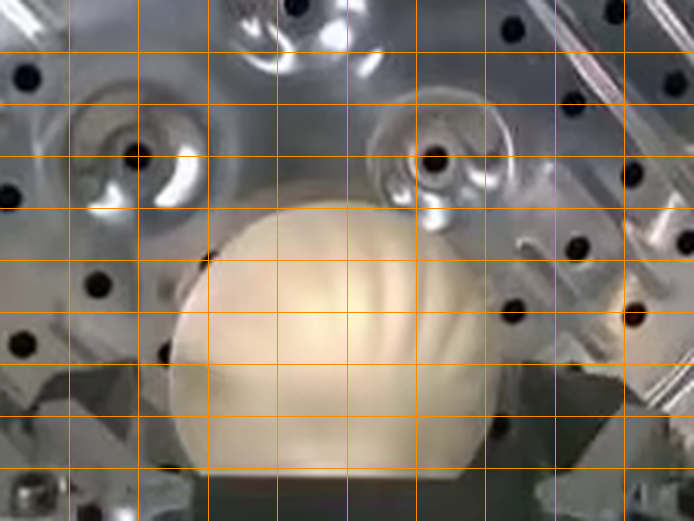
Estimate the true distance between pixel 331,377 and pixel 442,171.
2.2 in.
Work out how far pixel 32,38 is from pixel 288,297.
3.3 in.
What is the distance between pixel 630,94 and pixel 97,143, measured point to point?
5.1 in.
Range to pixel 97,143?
9.0 in.
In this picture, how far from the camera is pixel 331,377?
9.4 in.
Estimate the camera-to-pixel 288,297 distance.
9.5 in.
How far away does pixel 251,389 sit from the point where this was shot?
9.5 in.
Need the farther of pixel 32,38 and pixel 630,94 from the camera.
Pixel 630,94.
